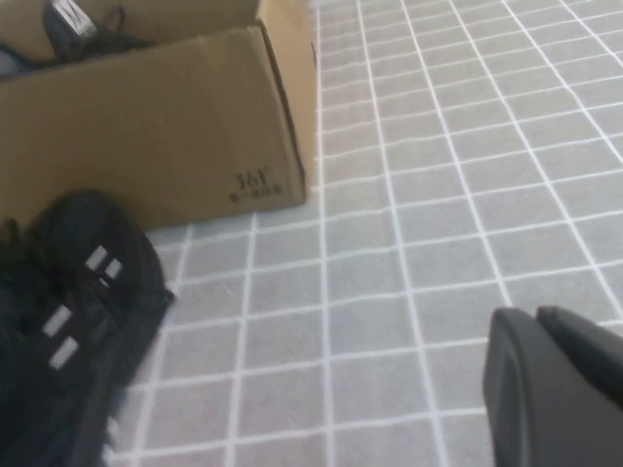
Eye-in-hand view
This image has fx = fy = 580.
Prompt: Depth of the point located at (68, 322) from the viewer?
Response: 299 millimeters

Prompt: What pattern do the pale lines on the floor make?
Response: A grid of tiles

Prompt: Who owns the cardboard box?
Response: The photo doesn't show who owns the cardboard box, so I can't tell.

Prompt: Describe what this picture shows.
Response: An open brown cardboard box with dark items inside sits on a tiled floor, with dark objects at the lower left and lower right edges of the view.

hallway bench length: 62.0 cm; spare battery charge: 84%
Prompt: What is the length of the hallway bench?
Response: 62.0 cm

